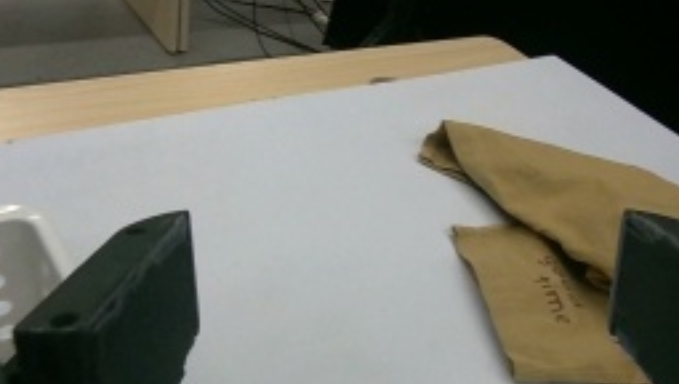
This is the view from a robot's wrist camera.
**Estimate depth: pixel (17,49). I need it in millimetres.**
1757 mm

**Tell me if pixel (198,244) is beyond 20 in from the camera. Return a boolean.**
False

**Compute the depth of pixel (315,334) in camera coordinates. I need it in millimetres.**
319 mm

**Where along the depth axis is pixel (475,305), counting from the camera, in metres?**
0.361 m

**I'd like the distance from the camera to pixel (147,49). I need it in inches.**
75.4 in

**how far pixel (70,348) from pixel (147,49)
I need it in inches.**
78.8 in

